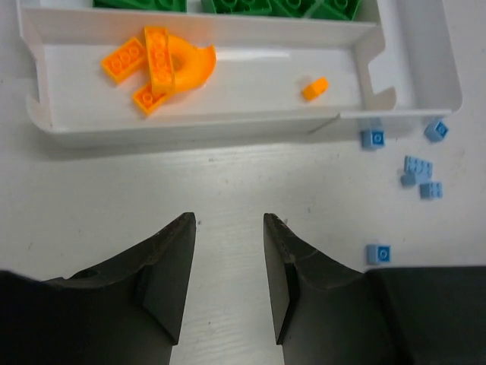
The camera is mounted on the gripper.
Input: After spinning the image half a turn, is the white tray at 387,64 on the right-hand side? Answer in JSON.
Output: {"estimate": "no"}
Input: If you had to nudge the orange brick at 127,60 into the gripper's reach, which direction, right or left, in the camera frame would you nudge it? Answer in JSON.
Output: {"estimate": "right"}
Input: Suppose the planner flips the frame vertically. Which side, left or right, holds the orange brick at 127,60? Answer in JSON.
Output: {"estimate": "left"}
